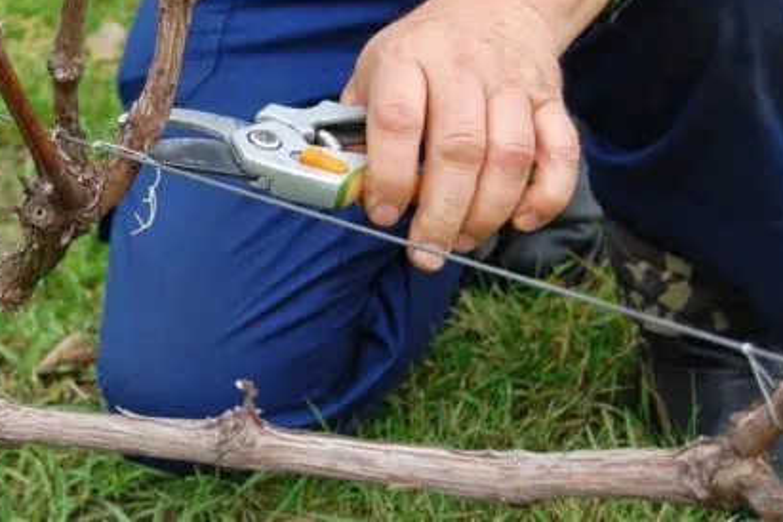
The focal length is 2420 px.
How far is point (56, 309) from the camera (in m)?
1.672
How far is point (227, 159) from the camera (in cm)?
118.6
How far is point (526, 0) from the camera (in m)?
1.224
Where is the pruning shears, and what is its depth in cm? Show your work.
Location: (275, 151)
Opposite edges: (155, 143), (364, 159)
Apparent size = sqrt((364 - 155)**2 + (159 - 143)**2) = 210 px
True size ~ 10.2 cm
Distance = focal length * true size / apparent size = 2420 * 10.2 / 210 = 117.5 cm
